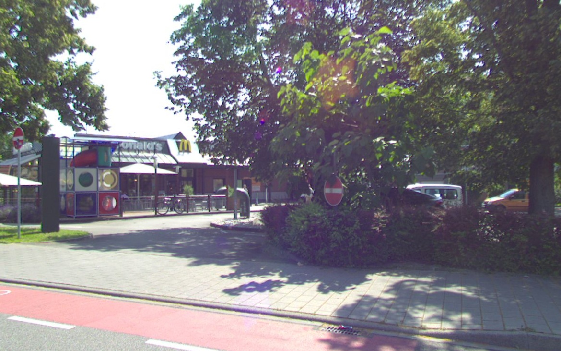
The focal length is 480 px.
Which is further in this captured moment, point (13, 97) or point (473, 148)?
point (13, 97)

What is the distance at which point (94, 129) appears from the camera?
658 inches

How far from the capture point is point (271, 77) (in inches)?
721

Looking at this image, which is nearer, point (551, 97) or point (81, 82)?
point (551, 97)

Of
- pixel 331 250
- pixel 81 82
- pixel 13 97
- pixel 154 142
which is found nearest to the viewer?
pixel 331 250

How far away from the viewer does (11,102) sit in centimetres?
1582

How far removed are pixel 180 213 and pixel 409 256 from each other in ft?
70.1

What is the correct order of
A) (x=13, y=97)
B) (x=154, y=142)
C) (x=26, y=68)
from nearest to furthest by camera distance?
1. (x=13, y=97)
2. (x=26, y=68)
3. (x=154, y=142)

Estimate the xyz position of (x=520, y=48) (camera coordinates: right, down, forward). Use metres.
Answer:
(3.93, -2.03, 8.23)

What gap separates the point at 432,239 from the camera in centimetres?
853

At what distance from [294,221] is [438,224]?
2.54 m

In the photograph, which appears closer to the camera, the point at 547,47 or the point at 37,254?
the point at 547,47

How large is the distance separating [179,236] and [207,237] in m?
0.98

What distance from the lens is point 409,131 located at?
13.1 m

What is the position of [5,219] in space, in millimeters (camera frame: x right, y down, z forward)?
(-13841, 2136, 22945)

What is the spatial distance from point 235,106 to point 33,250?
8.45 meters

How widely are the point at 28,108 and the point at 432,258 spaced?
14.0 meters

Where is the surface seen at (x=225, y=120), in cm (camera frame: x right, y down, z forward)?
(-241, -230, 2056)

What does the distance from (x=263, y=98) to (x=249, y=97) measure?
2.81 metres

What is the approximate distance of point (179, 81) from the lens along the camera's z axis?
17.3 m

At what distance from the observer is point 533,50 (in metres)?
8.27

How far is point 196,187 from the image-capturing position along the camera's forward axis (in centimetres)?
3997

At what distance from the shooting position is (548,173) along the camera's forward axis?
9.35 m
